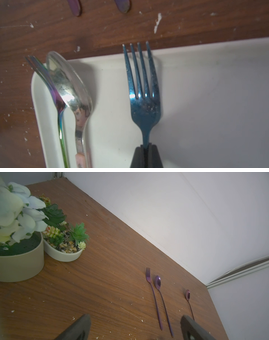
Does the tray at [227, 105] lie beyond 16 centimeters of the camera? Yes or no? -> No.
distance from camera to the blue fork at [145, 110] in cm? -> Approximately 9.1 centimeters.
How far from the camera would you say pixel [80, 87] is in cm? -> Approximately 10.8 centimeters.
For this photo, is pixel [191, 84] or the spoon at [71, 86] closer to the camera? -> Pixel [191, 84].
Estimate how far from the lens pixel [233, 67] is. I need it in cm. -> Approximately 7.1 centimeters.
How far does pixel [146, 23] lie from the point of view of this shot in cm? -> Approximately 9.2 centimeters.
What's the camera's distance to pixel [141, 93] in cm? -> Approximately 9.2 centimeters.
